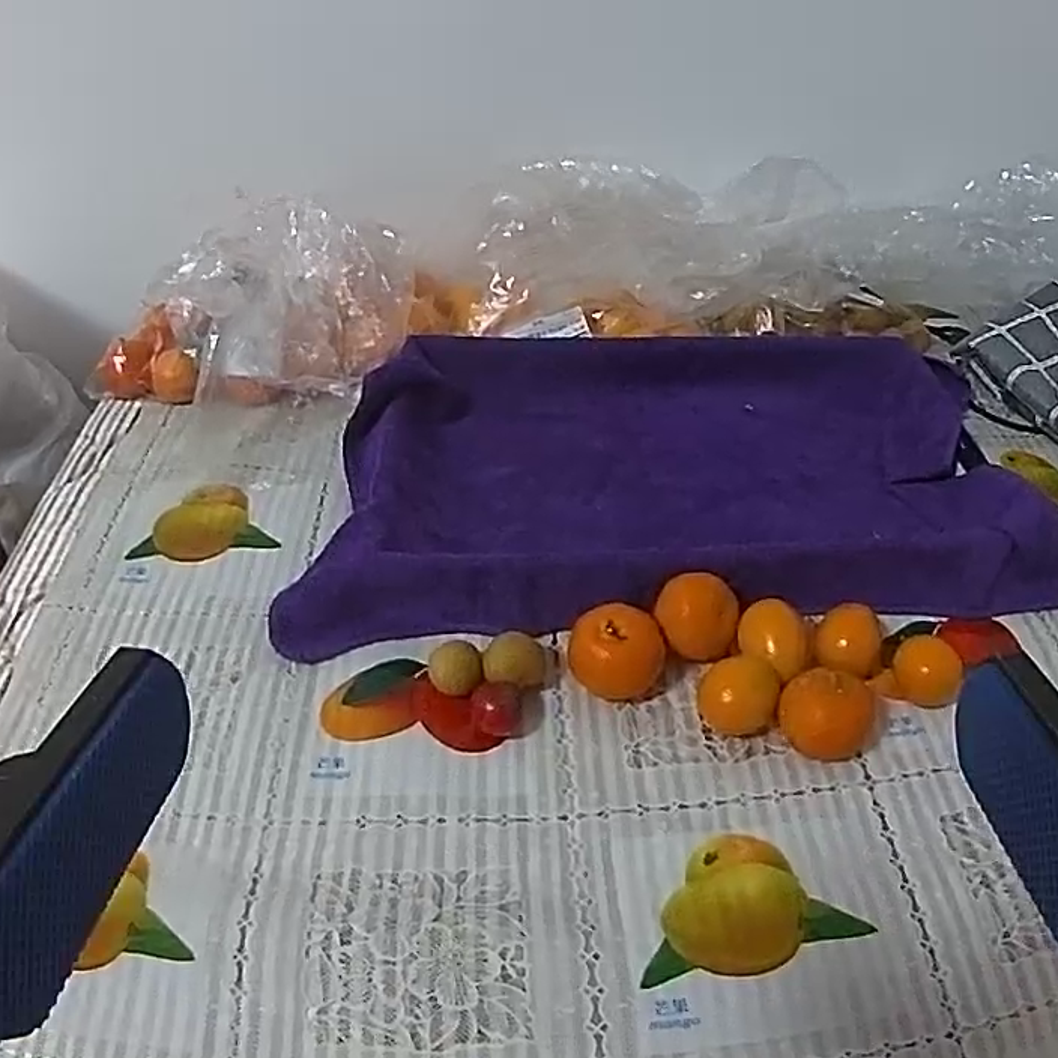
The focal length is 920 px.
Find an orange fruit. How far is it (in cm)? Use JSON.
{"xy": [618, 649], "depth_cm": 37.4}
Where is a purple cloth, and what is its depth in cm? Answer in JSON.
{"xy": [526, 487], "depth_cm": 51.0}
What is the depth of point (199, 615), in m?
0.42
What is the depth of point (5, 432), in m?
0.61
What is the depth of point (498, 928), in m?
0.29
